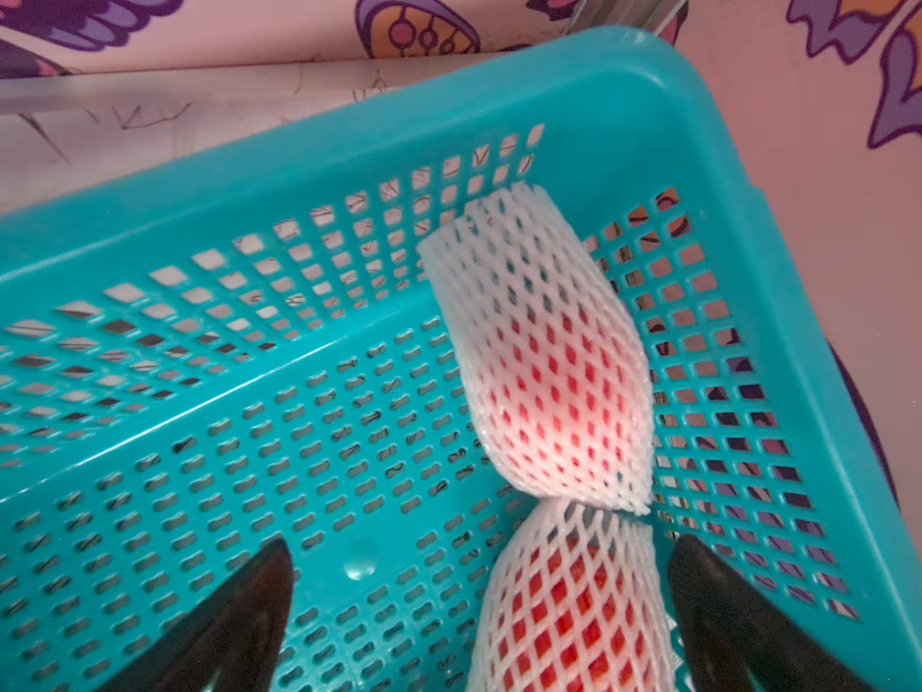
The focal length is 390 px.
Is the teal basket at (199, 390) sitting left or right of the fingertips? Left.
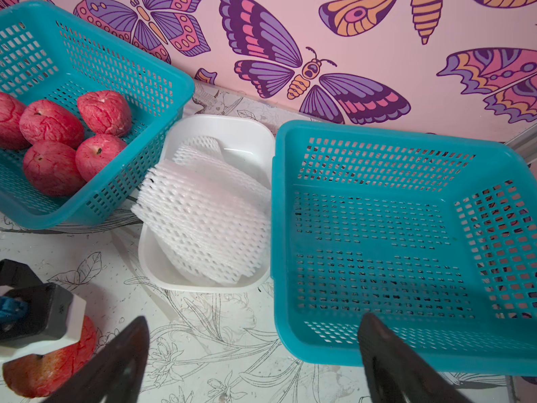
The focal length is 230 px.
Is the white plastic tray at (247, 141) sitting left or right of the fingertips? Left.
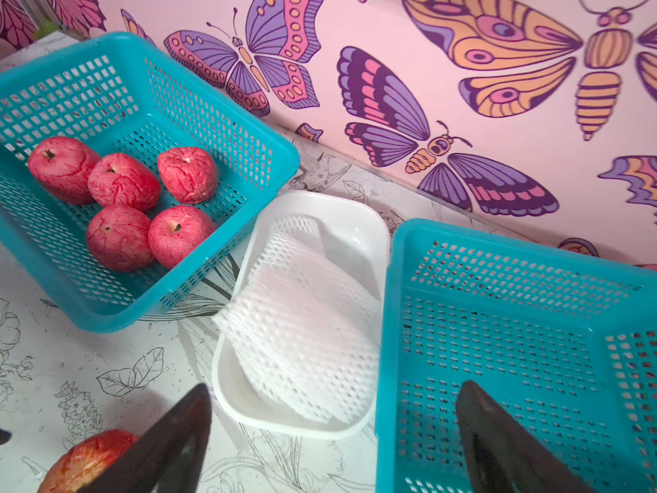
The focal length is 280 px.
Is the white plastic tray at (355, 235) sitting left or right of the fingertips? Right.
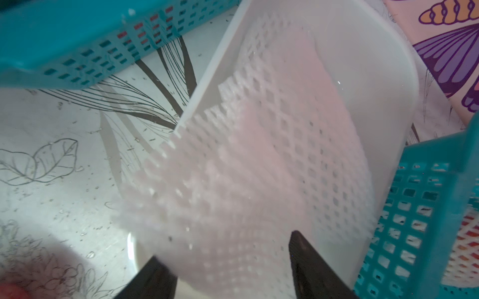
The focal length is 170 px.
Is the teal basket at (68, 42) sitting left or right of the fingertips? Left.
